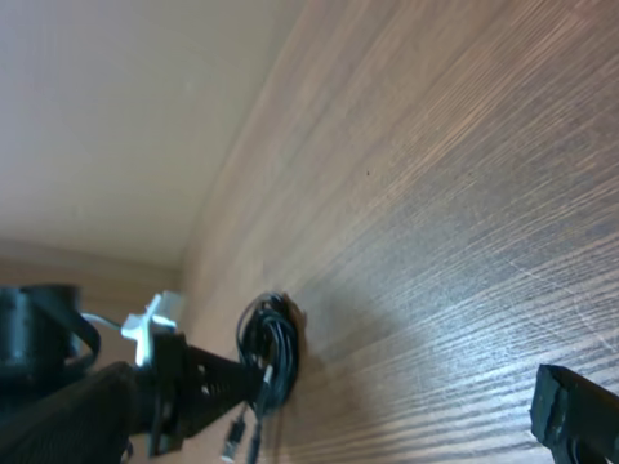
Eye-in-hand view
Input: depth of the surface at (461, 197)
In cm, please.
Output: 21.2 centimetres
Input: Tell me the distance from the viewpoint to the surface at (393, 297). In cm, please.
Output: 24.7 centimetres
Input: What is the distance between the camera and the surface at (531, 58) (cm)?
Output: 18.6 centimetres
Input: The surface at (132, 204) further away than the surface at (553, 286)?
Output: yep
Input: What's the z-distance of the surface at (314, 123) from the camera (cm)?
Output: 42.6 centimetres
